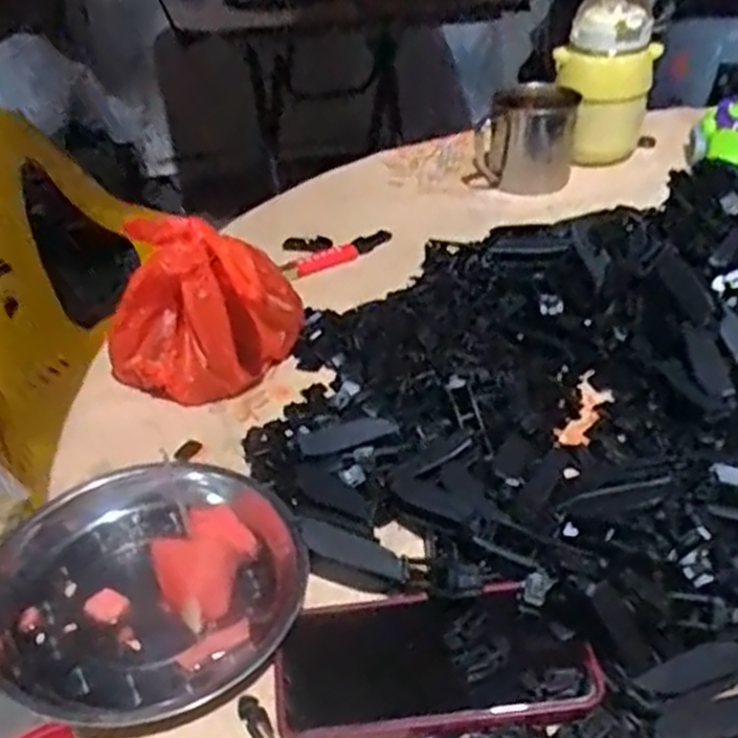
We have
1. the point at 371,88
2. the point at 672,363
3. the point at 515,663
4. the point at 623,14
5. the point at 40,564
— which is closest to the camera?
the point at 515,663

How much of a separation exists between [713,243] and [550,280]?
0.401ft

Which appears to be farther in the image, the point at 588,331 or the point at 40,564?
the point at 588,331

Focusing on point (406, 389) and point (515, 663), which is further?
point (406, 389)

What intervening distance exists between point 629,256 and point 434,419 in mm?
226

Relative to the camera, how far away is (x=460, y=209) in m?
0.887

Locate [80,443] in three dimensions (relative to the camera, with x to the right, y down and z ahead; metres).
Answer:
(-0.224, 0.058, 0.595)

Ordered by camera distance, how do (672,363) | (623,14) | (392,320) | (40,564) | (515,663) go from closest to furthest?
(515,663), (40,564), (672,363), (392,320), (623,14)

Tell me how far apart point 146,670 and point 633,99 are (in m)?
0.791

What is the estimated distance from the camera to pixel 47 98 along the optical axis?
2.250 metres

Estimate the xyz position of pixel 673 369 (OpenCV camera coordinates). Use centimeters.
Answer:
(21.2, 0.3, 57.2)

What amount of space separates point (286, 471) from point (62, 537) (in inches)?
5.86

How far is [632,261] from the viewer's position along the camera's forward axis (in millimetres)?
640

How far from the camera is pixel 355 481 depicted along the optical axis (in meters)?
0.502

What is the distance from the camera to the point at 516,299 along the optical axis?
67.4 centimetres

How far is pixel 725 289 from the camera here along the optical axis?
23.44 inches

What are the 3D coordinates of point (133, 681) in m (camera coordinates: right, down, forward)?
(-0.126, 0.168, 0.400)

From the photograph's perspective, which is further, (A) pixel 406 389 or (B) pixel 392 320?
(B) pixel 392 320

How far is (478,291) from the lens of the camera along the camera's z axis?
2.241ft

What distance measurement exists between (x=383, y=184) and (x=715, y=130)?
1.230ft

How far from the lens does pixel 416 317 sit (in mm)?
651

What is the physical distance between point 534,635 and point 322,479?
17.2 centimetres

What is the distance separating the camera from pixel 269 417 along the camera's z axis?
58.2cm
